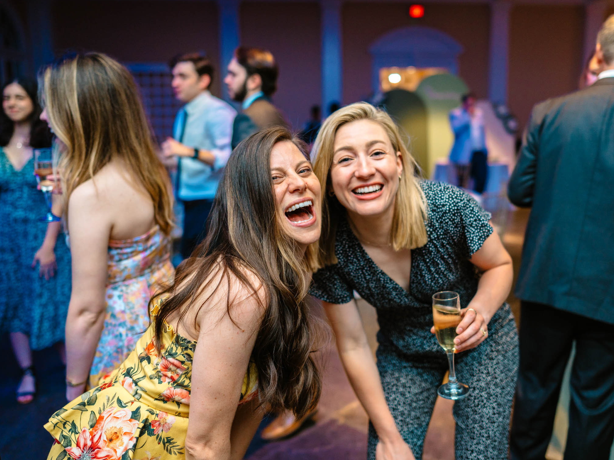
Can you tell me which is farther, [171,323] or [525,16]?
[525,16]

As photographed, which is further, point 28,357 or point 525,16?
point 525,16

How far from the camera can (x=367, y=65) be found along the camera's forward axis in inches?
432

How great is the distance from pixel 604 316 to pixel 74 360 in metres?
1.66

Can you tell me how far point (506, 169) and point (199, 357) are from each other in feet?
26.6

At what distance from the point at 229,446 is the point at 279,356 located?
21 centimetres

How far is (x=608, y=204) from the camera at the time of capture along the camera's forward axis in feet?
5.94

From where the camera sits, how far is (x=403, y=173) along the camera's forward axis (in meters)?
1.51

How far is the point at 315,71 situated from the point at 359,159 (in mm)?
10063

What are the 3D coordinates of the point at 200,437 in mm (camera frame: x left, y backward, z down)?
(215, -1132, 421)

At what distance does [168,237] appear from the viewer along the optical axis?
1868mm

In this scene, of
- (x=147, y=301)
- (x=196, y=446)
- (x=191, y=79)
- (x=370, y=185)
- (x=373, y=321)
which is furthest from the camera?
(x=373, y=321)

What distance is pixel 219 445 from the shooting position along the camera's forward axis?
1.16 meters

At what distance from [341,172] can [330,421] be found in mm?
1644

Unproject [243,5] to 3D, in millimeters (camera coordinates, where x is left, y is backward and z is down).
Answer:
(1197, -10630, -4281)

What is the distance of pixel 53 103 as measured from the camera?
1.62m

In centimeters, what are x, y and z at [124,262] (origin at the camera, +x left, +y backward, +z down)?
(54, -169, 10)

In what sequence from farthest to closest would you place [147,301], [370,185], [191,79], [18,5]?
1. [18,5]
2. [191,79]
3. [147,301]
4. [370,185]

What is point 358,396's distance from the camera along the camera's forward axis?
1.53 metres

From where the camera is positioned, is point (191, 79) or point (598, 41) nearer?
point (598, 41)

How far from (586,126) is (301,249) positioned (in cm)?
118

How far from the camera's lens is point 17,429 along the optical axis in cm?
261

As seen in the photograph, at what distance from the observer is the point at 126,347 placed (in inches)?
66.6
